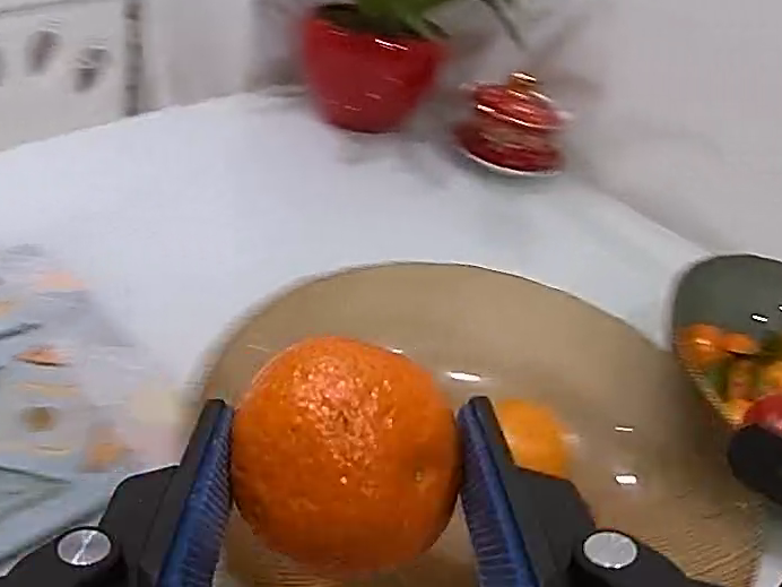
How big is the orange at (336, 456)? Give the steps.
Real size ≈ 3.5 cm
Opposite edges: (232, 452), (457, 462)
Size in pixels = √((457 - 232)² + (462 - 452)²) = 225 px
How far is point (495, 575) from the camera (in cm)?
8.1
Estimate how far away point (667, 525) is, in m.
0.311
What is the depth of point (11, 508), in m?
0.279
